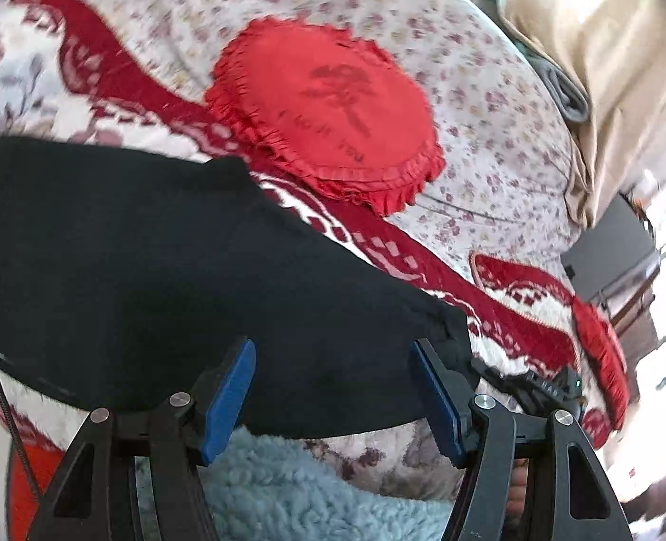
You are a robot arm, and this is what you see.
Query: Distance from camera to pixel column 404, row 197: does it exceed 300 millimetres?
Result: Yes
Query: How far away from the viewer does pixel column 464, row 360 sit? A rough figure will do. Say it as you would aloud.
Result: Two hundred eighty-five millimetres
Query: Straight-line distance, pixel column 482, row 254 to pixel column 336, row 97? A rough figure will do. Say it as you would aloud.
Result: Five hundred thirty-seven millimetres
